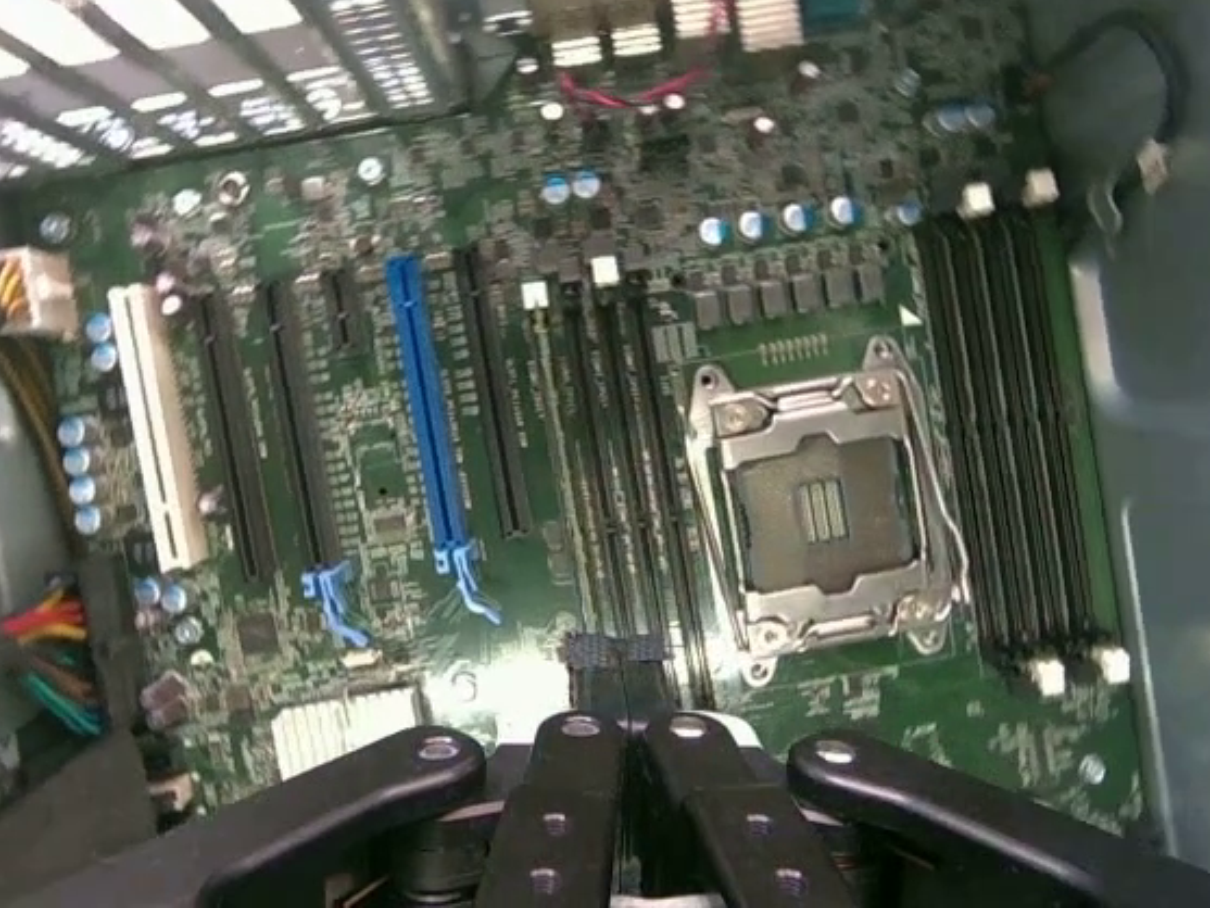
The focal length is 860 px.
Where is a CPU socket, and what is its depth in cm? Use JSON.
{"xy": [822, 500], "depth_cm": 27.2}
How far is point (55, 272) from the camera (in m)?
0.259
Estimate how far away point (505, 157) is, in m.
0.271
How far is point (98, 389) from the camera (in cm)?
26.8
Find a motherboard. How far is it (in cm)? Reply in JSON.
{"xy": [522, 392], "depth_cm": 27.3}
